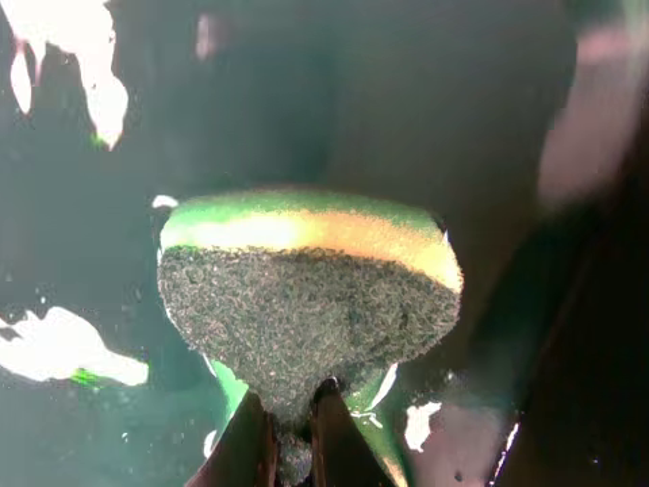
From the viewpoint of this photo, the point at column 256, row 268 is 0.067 m away.
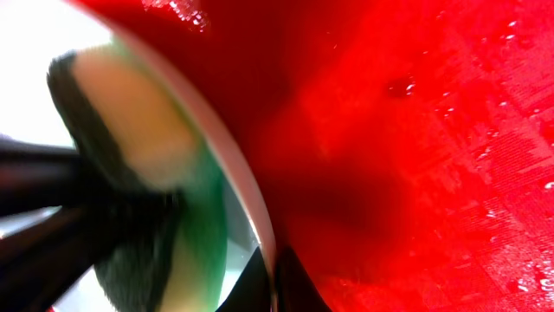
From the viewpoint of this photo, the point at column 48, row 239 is 0.073 m away.
